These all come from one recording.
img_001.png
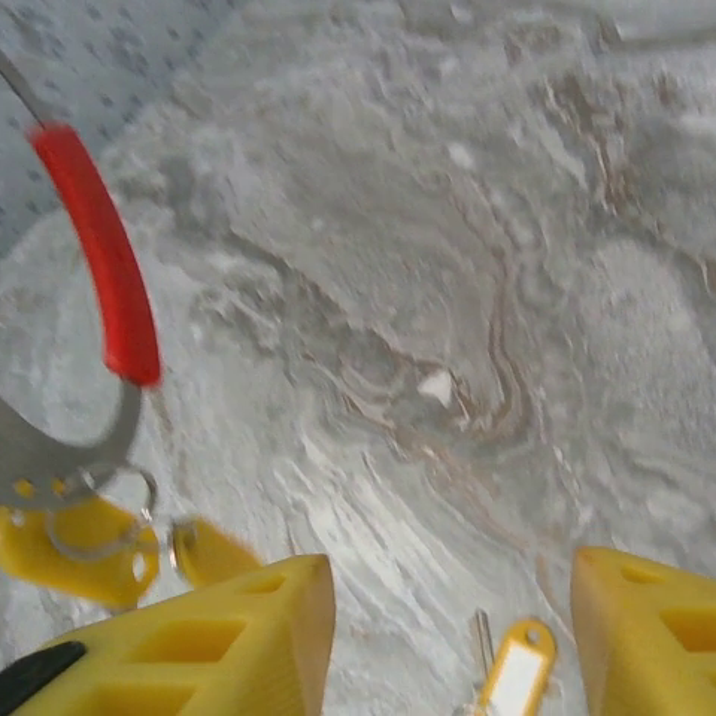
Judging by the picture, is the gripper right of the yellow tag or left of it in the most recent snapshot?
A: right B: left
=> B: left
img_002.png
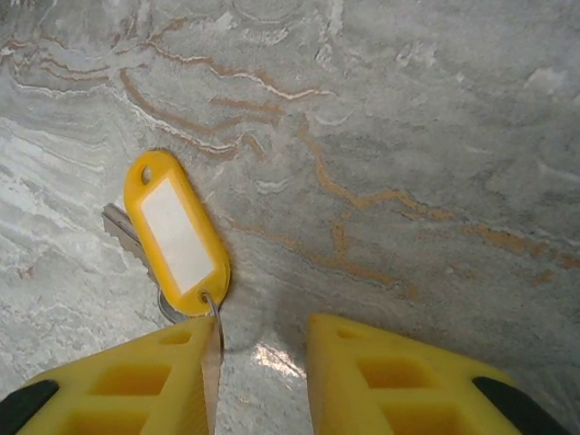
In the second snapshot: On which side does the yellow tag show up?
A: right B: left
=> B: left
